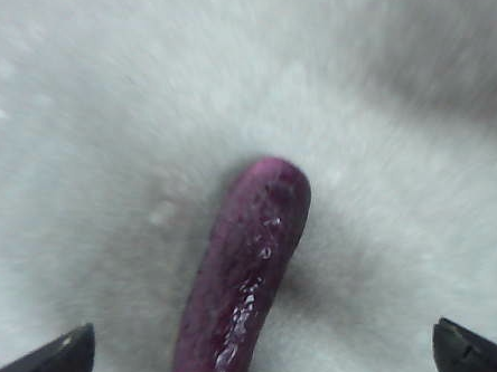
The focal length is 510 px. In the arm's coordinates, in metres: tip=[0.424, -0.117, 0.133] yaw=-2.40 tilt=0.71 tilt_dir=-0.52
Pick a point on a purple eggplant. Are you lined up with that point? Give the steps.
Purple eggplant: at (260, 222)
Where the gripper would land, going straight down: (327, 365)
Error right in the picture ≈ -0.023 m
Error up in the picture ≈ 0.061 m
Picture right, in the arm's axes = (cos(yaw), sin(yaw)) = (cos(-2.40), sin(-2.40)) = (-0.737, -0.675)
Picture up, in the arm's axes = (-sin(yaw), cos(yaw)) = (0.675, -0.737)
Move = error right · picture right + error up · picture up = -0.023 · (-0.737, -0.675) + 0.061 · (0.675, -0.737) = (0.058, -0.029) m
Target = tip + move = (0.424, -0.117) + (0.058, -0.029) = (0.482, -0.146) m
Length of the move = √(0.058² + (-0.029)²) = 0.065 m
Lined up (within 0.02 m)? 0.065 ≥ 0.02, so no
